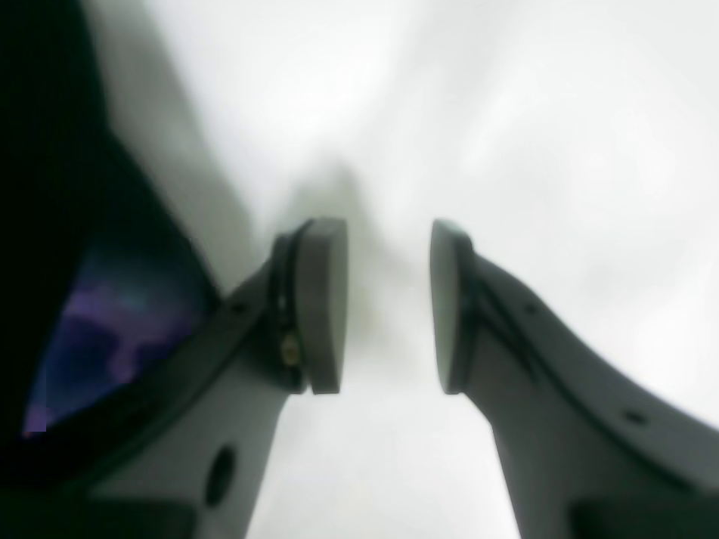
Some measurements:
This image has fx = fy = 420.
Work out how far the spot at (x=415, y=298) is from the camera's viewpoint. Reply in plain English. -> I'd estimate 16.0cm.
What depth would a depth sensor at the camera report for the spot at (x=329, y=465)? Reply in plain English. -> Roughly 16.0cm from the viewpoint.
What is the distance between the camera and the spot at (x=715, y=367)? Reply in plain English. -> Roughly 16.5cm from the viewpoint.
